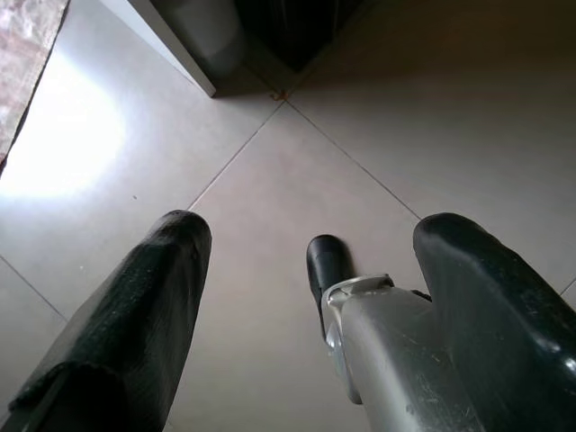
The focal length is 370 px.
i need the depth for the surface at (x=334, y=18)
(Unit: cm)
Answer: 56.2 cm
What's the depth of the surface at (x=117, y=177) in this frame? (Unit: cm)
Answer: 68.9 cm
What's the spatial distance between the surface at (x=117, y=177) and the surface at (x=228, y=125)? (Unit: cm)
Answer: 23.3 cm
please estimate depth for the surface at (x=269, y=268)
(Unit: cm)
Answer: 66.6 cm
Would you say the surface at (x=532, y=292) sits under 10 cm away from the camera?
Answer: yep
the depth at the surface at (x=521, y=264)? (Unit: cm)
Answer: 6.8 cm
